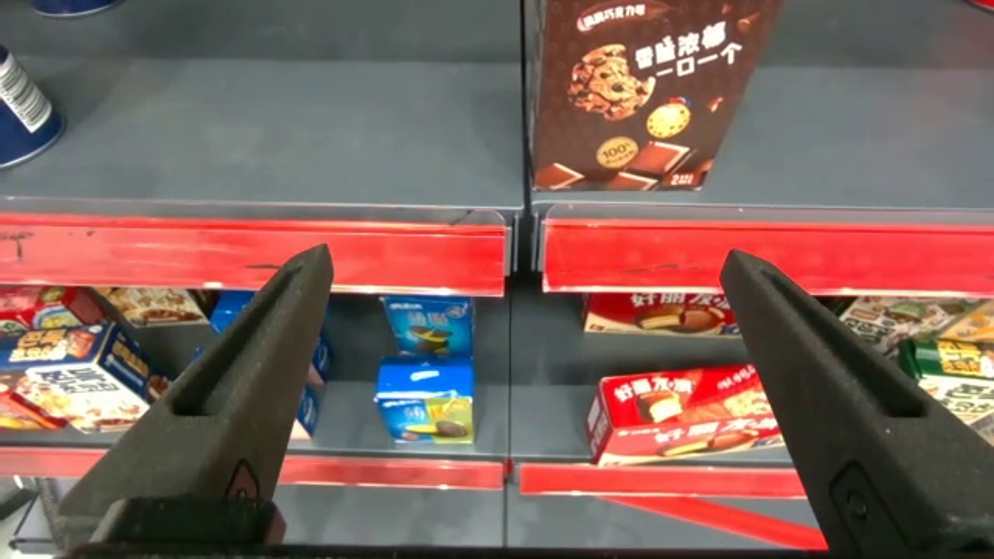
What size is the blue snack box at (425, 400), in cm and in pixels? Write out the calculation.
Actual size ≈ 9.3 cm
Opposite edges: (376, 400), (471, 400)
Size in pixels = 471 - 376 = 95 px
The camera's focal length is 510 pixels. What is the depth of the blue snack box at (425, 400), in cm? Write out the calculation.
Distance = focal length × actual size / size in pixels = 510 × 9.3 / 95 = 49.9 cm
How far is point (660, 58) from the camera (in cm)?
20.1
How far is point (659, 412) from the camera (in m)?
0.494
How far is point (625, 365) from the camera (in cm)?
63.4
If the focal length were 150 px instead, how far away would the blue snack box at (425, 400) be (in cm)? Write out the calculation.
Distance = focal length × actual size / size in pixels = 150 × 9.3 / 95 = 14.7 cm
